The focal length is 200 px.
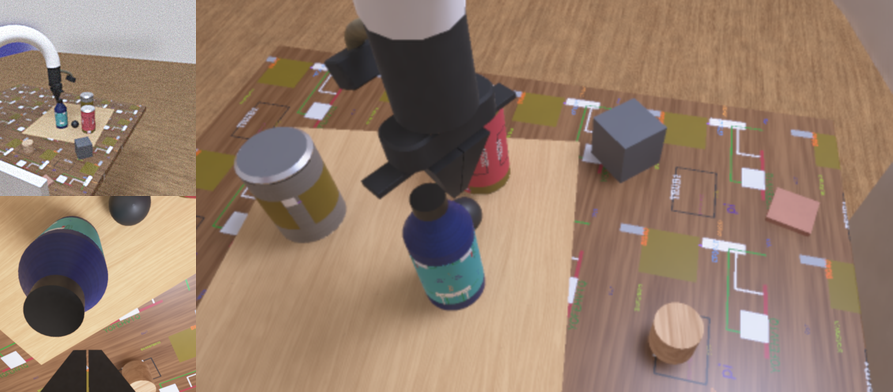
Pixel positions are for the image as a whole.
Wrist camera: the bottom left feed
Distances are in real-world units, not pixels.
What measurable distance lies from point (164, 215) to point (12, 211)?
161 mm

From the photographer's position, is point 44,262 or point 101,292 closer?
point 44,262

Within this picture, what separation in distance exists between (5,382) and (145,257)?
0.293 metres

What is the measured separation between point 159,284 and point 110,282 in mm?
62

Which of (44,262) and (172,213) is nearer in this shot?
(44,262)

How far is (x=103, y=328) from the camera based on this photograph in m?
0.281

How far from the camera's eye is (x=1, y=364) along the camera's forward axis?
0.995 ft

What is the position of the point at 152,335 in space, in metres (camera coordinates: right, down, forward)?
(0.078, 0.061, 0.291)

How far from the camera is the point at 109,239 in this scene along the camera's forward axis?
22.5cm

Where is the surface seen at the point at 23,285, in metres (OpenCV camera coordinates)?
(-0.049, -0.006, 0.128)

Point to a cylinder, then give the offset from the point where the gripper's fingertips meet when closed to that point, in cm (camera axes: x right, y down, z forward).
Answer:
(139, 376), offset (6.4, 8.7, 18.3)

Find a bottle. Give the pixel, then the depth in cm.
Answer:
(64,267), 10.9 cm

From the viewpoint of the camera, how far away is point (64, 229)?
131mm

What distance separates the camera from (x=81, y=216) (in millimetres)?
212

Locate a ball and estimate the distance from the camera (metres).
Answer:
[129,209], 0.175 metres

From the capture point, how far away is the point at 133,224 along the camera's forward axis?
192 millimetres

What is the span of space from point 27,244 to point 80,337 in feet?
0.473

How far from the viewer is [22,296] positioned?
0.252 meters

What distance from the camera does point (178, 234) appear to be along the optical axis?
0.226m
